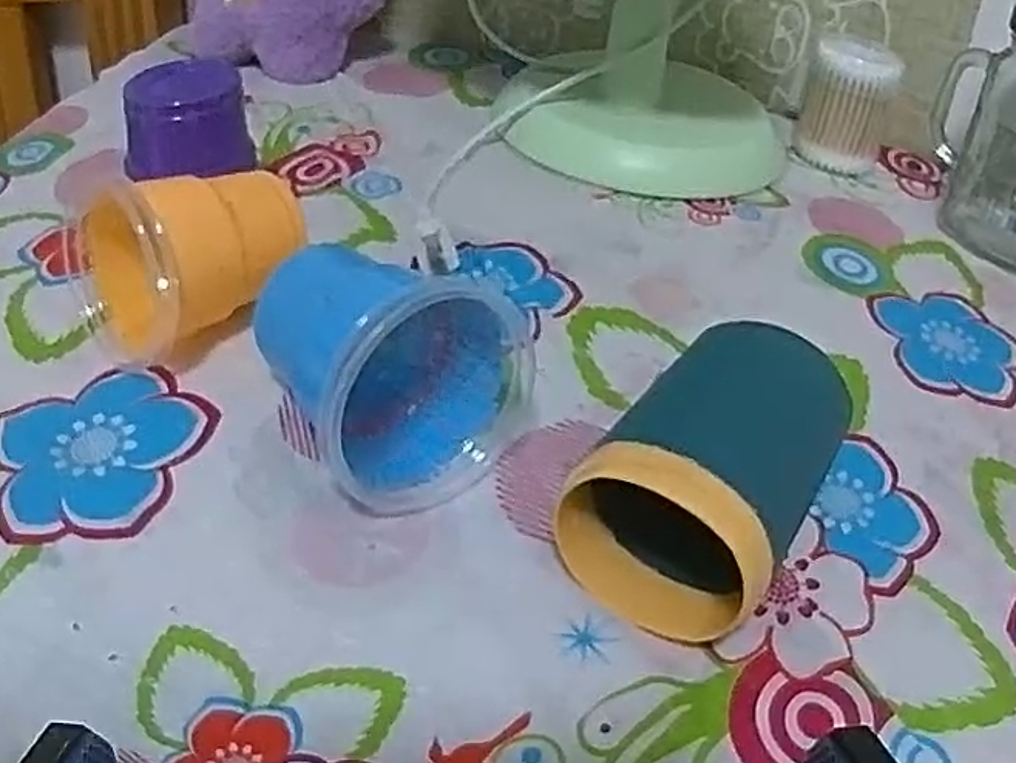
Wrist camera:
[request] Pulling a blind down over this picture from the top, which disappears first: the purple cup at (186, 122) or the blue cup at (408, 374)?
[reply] The purple cup.
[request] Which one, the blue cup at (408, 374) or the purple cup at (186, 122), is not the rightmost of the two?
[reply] The purple cup.
